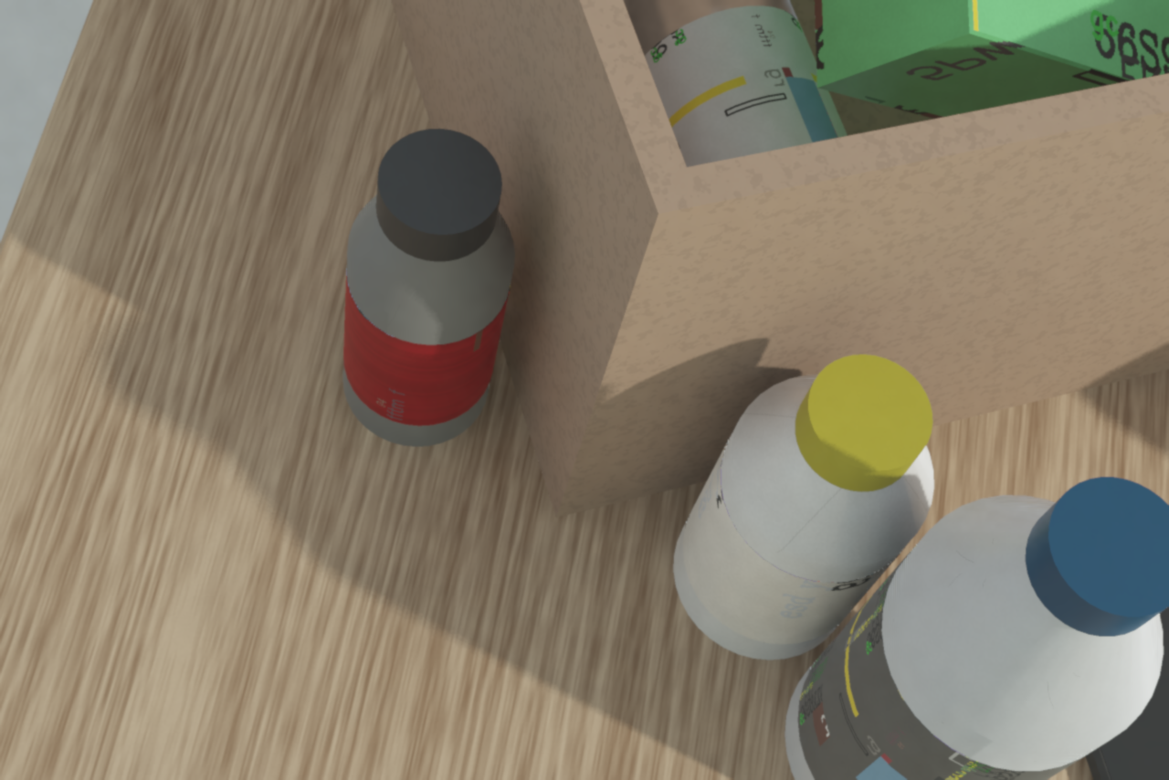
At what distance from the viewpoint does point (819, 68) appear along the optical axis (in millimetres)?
460

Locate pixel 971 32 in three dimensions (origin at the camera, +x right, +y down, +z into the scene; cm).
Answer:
(9.2, -8.5, 42.1)

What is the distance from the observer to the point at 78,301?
1.711 ft

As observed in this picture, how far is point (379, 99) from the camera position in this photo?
56.6cm

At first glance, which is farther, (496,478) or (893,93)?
(496,478)

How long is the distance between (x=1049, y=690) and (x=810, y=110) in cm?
20.5

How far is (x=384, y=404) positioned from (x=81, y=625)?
0.101m

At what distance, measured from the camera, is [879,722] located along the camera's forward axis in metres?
0.421

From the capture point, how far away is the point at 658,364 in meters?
0.433

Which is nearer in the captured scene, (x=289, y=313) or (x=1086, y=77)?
(x=1086, y=77)

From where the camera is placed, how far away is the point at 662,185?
1.195 feet

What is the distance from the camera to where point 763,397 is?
44.8 centimetres

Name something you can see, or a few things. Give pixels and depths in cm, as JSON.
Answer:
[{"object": "bottle", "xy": [426, 289], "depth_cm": 44.0}]

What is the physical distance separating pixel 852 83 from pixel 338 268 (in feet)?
0.559

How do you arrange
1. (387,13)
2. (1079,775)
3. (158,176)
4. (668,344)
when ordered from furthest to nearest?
1. (387,13)
2. (158,176)
3. (1079,775)
4. (668,344)

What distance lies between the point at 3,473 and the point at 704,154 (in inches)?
8.61

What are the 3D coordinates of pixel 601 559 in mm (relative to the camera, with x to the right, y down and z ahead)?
(5, 49, 509)

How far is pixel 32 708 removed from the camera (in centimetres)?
46.9
